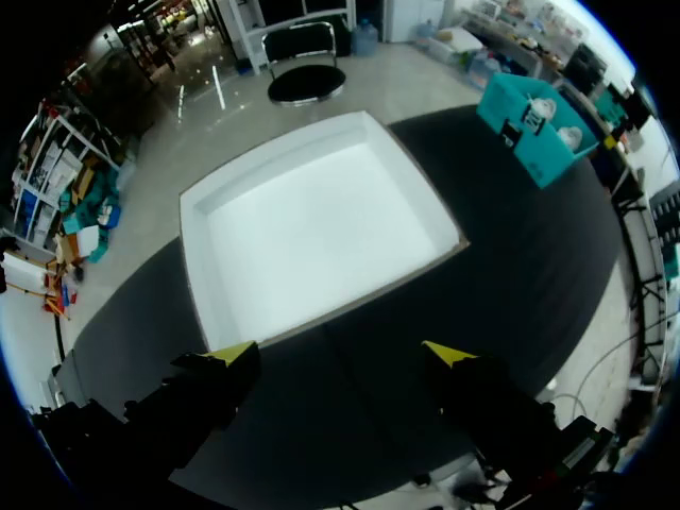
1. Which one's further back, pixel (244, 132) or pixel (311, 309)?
Pixel (244, 132).
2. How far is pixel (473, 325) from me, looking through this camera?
Looks like 0.329 metres.
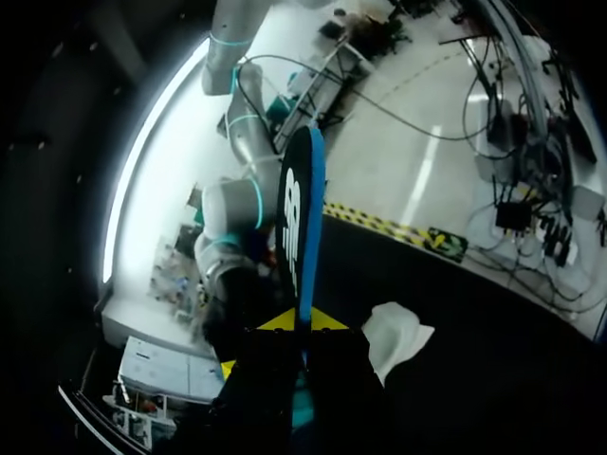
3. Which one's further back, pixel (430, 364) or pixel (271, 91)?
Pixel (271, 91).
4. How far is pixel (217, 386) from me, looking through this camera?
Looks like 2.152 metres.
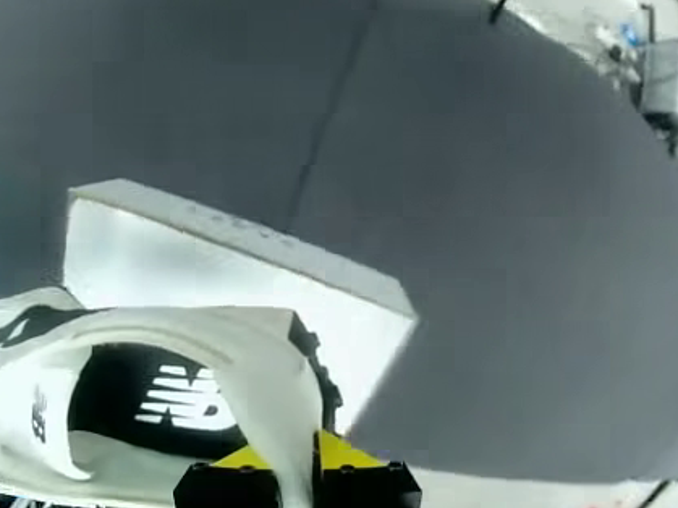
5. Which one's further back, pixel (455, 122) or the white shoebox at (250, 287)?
Pixel (455, 122).
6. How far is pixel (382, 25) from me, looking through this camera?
Looks like 0.329 metres.
